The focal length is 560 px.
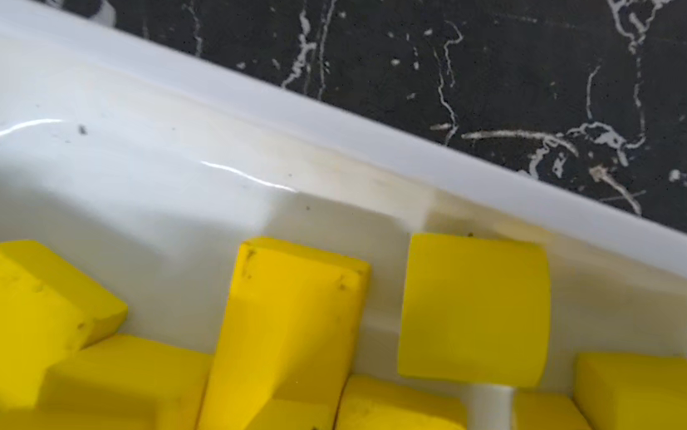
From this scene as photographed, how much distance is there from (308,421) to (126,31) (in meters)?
0.102

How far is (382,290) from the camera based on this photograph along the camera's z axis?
14.4 centimetres

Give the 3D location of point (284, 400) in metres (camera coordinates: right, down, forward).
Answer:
(-0.011, 0.037, 0.133)

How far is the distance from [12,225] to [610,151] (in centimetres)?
15.2

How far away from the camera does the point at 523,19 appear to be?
0.140 meters

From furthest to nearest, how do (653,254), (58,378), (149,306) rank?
(149,306)
(58,378)
(653,254)

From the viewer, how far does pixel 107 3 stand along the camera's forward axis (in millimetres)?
155

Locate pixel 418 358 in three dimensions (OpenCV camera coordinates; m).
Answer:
(0.017, 0.027, 0.119)

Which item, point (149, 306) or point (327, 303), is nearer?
point (327, 303)

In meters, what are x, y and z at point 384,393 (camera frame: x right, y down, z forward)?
(0.011, 0.038, 0.137)

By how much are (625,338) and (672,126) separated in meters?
0.054

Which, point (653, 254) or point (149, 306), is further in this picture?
point (149, 306)

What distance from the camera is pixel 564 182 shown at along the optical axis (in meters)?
0.141

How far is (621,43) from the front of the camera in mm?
136

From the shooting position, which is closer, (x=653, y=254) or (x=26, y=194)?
(x=653, y=254)

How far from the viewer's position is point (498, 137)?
0.142 m

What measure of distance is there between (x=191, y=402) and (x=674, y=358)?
11.5 cm

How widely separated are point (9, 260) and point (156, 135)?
39 mm

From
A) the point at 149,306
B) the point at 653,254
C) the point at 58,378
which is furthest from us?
the point at 149,306

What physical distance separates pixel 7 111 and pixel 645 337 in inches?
6.33

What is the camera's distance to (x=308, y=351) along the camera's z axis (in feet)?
0.433

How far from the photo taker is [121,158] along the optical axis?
0.496 ft

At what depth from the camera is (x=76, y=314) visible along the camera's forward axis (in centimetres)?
14.0
